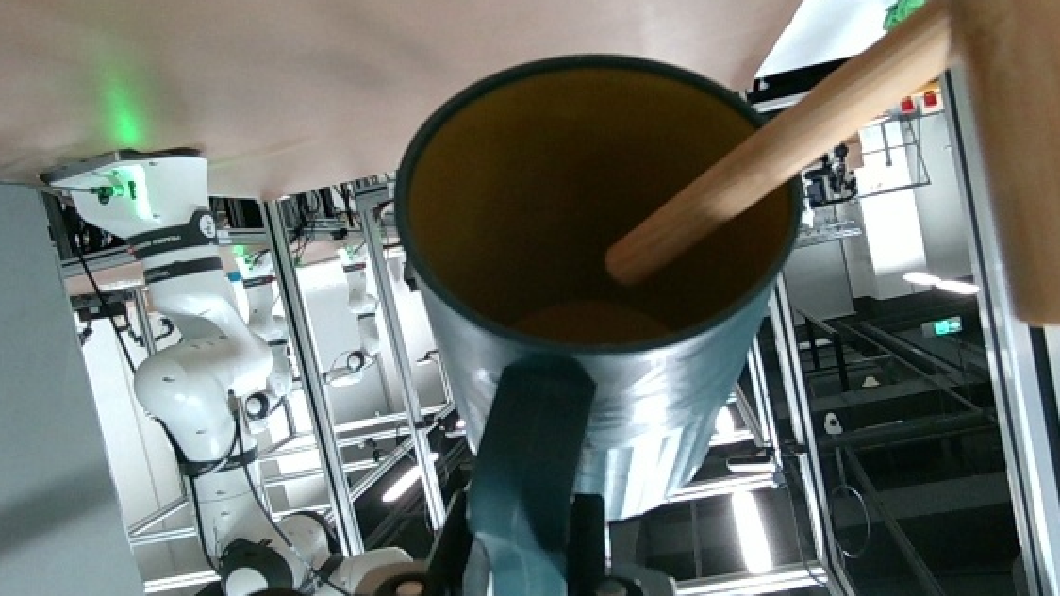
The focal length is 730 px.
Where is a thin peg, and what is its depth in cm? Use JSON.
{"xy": [778, 153], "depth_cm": 12.4}
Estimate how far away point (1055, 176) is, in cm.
9.1
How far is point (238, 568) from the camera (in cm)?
108.0
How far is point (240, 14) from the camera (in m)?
0.65
